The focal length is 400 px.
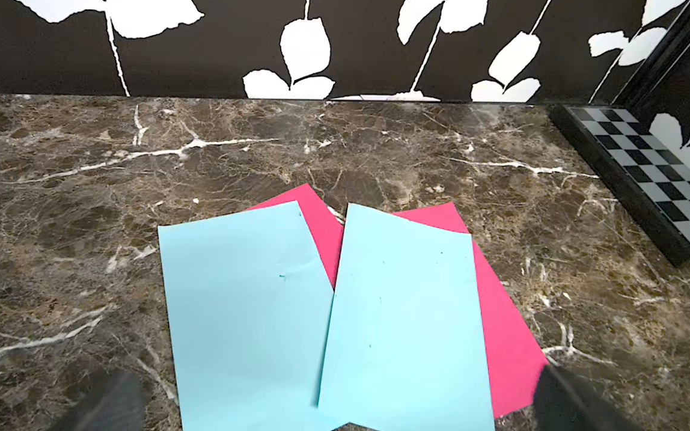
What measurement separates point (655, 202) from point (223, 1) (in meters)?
0.63

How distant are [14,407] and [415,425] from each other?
29.8cm

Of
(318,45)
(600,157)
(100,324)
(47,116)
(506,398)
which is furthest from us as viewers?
(600,157)

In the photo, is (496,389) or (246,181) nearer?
(496,389)

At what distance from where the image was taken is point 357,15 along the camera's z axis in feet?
1.75

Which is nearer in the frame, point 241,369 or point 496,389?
point 241,369

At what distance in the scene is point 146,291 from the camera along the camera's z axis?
36.9 centimetres

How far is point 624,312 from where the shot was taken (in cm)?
47.6

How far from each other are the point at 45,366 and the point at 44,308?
1.88 inches

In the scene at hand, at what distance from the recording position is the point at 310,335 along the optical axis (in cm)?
37.9

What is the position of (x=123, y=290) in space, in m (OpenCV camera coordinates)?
(-0.197, 0.060, 0.364)

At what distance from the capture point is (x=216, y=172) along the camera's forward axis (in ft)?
1.53

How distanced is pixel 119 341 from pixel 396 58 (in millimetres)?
495

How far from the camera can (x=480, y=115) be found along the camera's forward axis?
661 mm

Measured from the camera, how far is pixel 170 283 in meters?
0.38

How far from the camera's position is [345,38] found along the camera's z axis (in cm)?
55.8

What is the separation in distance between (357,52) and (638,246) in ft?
1.47

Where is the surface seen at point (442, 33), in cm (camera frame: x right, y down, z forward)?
(14.9, -26.2, 59.2)

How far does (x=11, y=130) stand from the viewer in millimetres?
436

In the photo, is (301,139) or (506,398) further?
(301,139)

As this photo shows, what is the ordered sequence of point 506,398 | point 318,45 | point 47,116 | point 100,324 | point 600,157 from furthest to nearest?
1. point 600,157
2. point 318,45
3. point 47,116
4. point 506,398
5. point 100,324

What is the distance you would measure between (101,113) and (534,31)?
649 mm

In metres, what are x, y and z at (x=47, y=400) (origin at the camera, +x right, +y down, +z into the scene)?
(-0.216, 0.123, 0.307)
